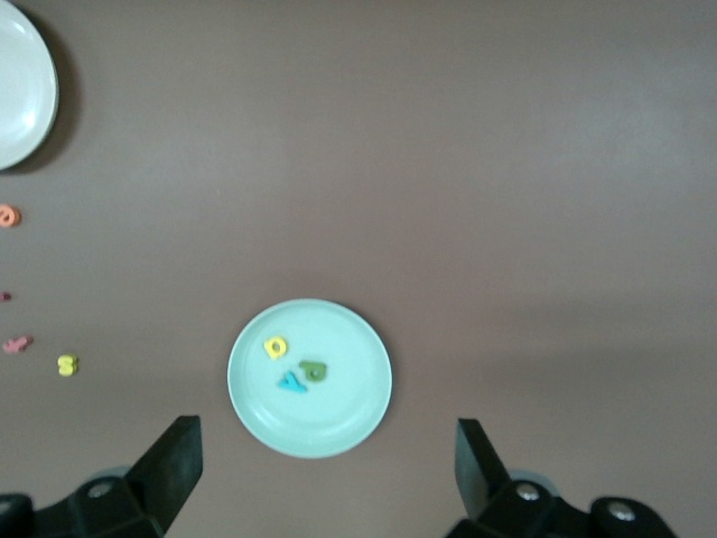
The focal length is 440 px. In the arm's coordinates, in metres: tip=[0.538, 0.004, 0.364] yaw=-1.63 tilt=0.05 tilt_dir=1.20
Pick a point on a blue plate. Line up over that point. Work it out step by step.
Blue plate: pixel (312, 402)
Where the gripper would land: (364, 289)
Gap right in the image ≈ -0.068 m
Gap up in the image ≈ -0.142 m
Image right, in the arm's axes = (cos(yaw), sin(yaw)) = (cos(-1.63), sin(-1.63)) = (-0.059, -0.998)
Image up, in the arm's axes = (-sin(yaw), cos(yaw)) = (0.998, -0.059)
Move = gap right × image right + gap up × image up = -0.068 × (-0.059, -0.998) + (-0.142) × (0.998, -0.059) = (-0.138, 0.076) m
Target = tip + move = (0.538, 0.004) + (-0.138, 0.076) = (0.400, 0.080) m
Length of the move = √((-0.138)² + 0.076²) = 0.158 m
Lined up already (within 0.02 m)? 0.158 ≥ 0.02, so no
